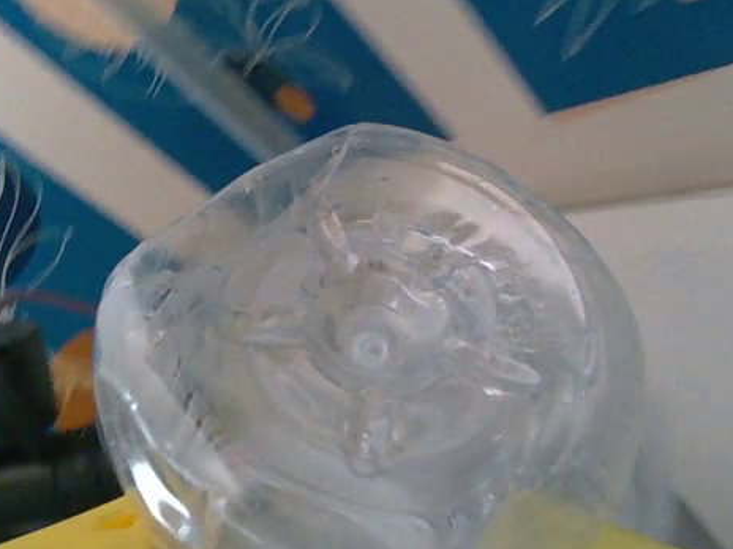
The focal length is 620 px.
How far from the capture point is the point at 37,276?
0.719m

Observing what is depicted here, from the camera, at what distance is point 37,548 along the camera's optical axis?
0.228ft

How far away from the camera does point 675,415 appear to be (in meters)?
0.531

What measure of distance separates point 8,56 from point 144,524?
794mm

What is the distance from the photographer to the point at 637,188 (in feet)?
2.326

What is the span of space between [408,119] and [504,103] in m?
0.134

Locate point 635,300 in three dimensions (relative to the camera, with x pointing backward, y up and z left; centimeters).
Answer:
(-62.5, -2.6, -26.4)

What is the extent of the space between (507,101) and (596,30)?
131 millimetres

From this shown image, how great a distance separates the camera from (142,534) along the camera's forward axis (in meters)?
0.074

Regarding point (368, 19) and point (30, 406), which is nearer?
point (30, 406)

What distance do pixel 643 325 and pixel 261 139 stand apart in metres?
0.575

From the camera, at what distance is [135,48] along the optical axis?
80.1 centimetres

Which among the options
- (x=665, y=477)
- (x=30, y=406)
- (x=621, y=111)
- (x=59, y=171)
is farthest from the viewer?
(x=59, y=171)

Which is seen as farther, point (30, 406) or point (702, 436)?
point (702, 436)

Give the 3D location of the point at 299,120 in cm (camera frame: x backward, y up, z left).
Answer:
(-88.7, 21.8, 9.6)

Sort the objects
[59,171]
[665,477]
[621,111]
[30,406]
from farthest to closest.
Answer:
[59,171] → [621,111] → [665,477] → [30,406]

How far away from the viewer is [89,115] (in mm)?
767

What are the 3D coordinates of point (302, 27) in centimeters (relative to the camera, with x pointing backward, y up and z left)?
(-72.6, 28.6, 7.5)

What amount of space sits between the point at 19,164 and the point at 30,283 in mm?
140

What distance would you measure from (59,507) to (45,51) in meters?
0.598

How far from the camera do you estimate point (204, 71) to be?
848 millimetres

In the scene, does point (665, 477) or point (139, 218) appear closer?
point (665, 477)

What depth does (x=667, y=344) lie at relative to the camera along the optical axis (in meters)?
0.574
